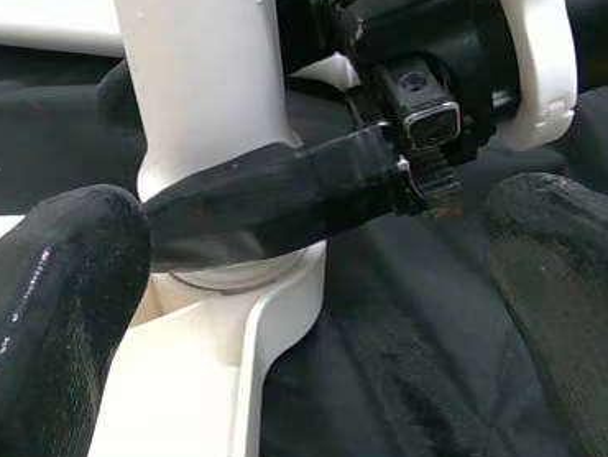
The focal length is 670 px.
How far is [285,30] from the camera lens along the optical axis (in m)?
0.183

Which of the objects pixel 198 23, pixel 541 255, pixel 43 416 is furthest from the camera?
pixel 198 23

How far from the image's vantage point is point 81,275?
0.074 metres

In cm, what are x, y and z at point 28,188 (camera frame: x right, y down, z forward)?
(-12.6, -1.8, 29.8)

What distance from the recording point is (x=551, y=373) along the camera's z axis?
8.7cm

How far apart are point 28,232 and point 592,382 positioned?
0.066 meters

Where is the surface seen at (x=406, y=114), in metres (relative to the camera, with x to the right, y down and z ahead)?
(0.024, -0.027, 0.156)

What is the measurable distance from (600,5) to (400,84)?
5.2cm

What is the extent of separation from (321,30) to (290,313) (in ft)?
0.289

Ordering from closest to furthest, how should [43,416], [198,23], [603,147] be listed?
[43,416] < [198,23] < [603,147]

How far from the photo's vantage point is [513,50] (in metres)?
0.162

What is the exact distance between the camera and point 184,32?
154mm

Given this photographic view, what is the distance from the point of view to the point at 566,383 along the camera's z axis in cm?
8.3

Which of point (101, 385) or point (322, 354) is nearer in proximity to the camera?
point (101, 385)

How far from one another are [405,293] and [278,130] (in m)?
0.101

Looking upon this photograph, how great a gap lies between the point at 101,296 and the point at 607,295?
0.186 ft

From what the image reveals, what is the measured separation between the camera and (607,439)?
0.248ft

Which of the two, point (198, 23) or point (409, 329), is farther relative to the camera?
point (409, 329)

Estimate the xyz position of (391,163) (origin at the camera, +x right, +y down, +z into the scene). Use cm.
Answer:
(2.0, -1.5, 15.7)

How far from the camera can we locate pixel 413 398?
0.735 ft

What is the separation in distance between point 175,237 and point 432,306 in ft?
0.376

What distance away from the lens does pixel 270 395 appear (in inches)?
8.99

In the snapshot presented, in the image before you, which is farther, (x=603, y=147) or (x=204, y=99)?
(x=603, y=147)
